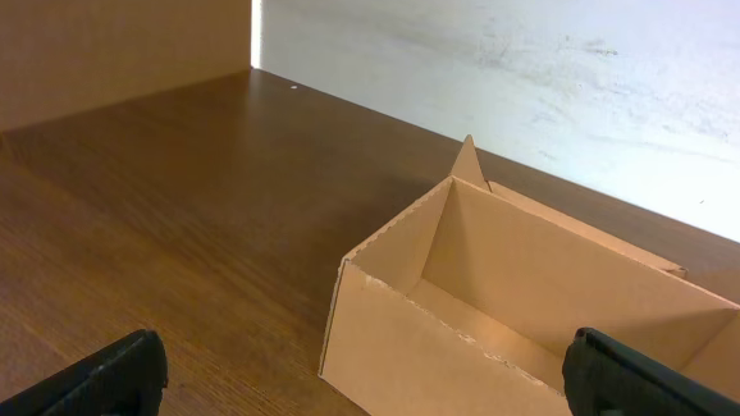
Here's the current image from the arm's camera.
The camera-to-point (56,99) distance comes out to 19.0 in.
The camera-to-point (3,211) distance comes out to 13.3 in.
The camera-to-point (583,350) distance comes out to 3.5 in.
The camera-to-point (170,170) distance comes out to 17.0 in.
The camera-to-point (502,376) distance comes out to 7.1 in.
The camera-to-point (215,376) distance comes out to 9.9 in.
